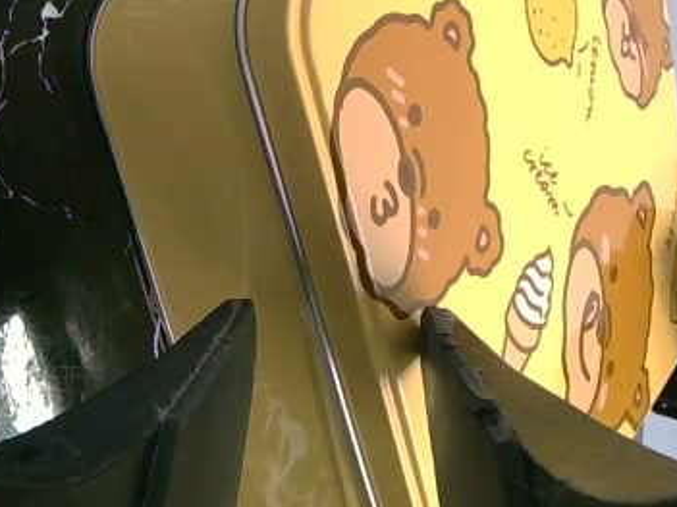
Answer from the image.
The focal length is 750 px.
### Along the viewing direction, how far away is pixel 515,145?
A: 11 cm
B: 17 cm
B

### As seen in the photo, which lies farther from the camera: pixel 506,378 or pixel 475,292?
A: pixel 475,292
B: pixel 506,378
A

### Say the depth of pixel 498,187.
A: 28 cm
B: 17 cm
B

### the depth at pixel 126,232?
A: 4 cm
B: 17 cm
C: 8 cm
B

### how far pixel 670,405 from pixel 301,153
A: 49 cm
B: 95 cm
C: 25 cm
C

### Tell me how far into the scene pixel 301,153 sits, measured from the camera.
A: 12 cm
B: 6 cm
A

